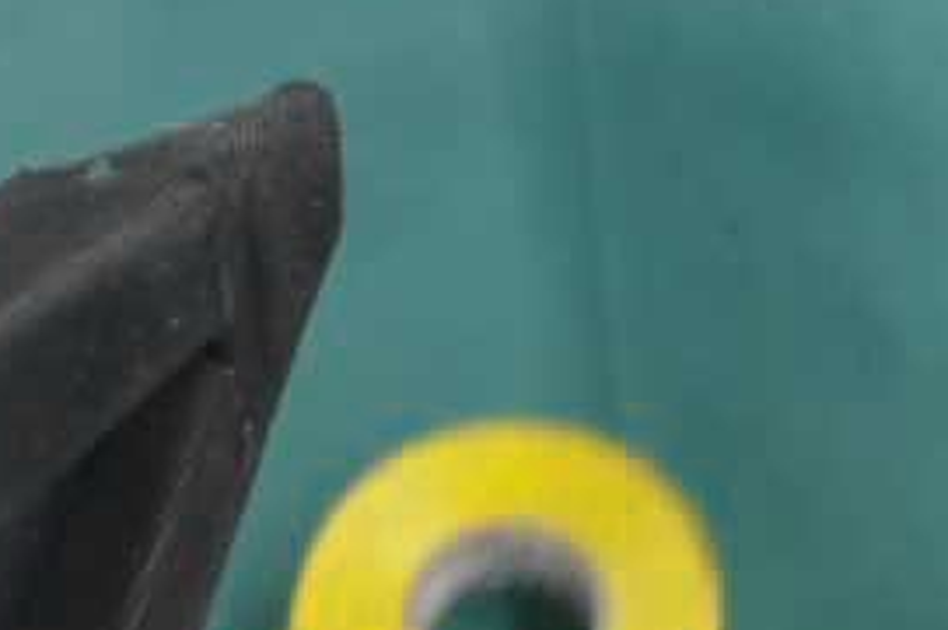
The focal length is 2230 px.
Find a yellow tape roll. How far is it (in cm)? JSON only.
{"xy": [477, 505], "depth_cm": 40.2}
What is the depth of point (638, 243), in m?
0.464
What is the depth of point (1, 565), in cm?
13.4
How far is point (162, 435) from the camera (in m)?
0.140
